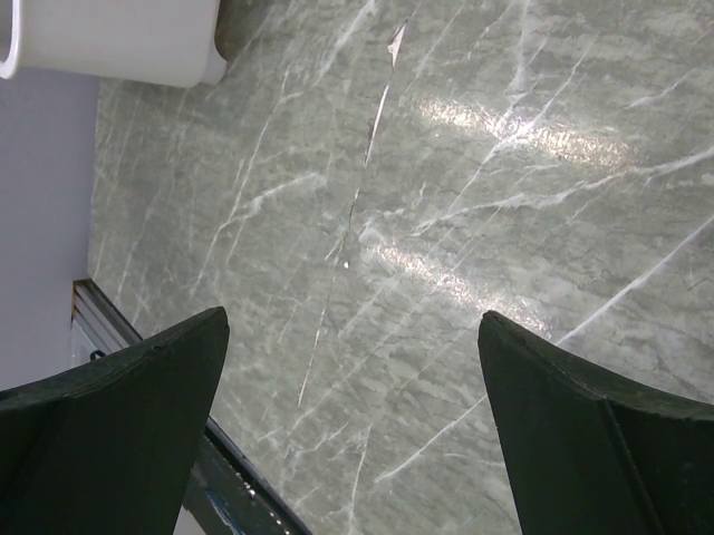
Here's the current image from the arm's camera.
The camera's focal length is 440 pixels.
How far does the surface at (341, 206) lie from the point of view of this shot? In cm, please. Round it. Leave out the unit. 34
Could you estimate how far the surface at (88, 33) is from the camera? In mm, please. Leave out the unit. 314
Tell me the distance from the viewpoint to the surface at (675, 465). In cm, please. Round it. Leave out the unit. 5
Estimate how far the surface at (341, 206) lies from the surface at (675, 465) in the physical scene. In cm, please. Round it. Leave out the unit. 30
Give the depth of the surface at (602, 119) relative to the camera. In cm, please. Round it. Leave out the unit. 22
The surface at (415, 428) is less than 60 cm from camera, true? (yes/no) Yes
